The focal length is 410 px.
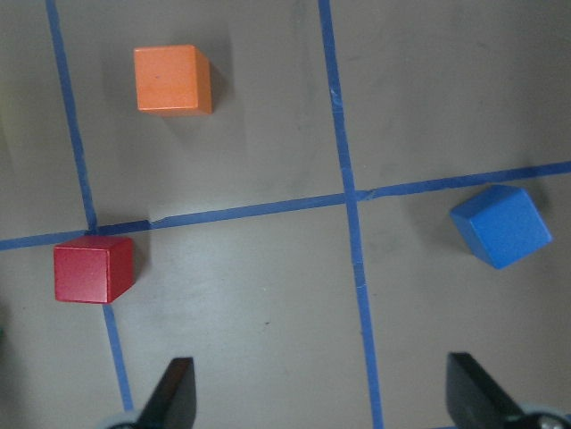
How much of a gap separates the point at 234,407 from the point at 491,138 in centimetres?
34.9

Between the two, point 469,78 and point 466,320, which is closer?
point 469,78

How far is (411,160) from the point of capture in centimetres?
37.1

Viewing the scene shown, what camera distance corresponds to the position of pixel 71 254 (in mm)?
348

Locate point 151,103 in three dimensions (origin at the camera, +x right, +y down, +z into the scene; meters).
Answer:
(-0.108, -0.088, 0.329)

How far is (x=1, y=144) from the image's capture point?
0.390 m

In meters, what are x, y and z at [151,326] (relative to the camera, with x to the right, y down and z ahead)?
(-0.133, 0.109, 0.405)

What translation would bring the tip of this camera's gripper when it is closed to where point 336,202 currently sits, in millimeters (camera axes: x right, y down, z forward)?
(33, -69, 219)

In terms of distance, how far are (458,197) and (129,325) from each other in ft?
1.095

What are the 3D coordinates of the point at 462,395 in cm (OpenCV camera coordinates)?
(5.6, 5.8, 13.2)

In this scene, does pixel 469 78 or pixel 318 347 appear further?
pixel 318 347

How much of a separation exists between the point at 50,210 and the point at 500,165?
418 millimetres

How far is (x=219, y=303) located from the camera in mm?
398

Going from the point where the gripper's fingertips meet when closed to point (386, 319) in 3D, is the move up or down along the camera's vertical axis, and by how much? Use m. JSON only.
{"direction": "down", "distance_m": 0.041}

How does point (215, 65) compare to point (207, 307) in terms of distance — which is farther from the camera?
point (207, 307)

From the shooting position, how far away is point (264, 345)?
401mm

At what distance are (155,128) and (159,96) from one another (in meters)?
0.057

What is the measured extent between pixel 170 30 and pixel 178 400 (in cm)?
33.4

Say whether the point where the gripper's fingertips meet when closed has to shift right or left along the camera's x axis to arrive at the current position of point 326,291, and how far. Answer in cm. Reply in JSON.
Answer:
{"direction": "right", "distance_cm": 2.5}

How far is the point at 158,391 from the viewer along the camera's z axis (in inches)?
4.76

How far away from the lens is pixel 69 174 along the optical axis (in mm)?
390

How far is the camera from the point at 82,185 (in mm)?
391

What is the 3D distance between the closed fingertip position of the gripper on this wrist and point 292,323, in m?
0.241

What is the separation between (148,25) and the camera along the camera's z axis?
0.368 m

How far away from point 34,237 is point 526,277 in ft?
1.529
